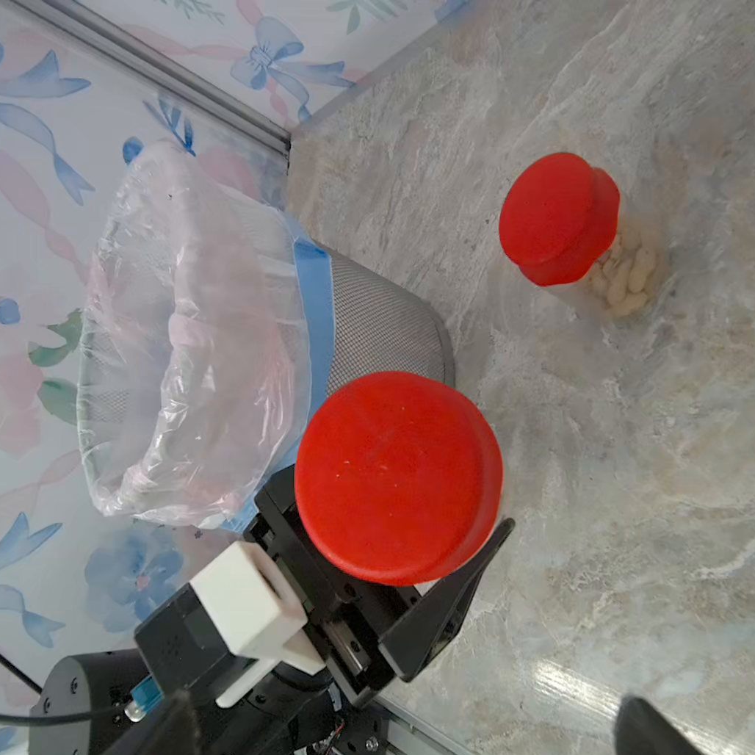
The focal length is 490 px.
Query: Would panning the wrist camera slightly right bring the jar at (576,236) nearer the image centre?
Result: Yes
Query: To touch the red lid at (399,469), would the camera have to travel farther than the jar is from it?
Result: No
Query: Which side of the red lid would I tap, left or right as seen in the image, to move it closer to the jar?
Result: Left
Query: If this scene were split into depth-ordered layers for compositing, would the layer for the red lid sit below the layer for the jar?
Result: No
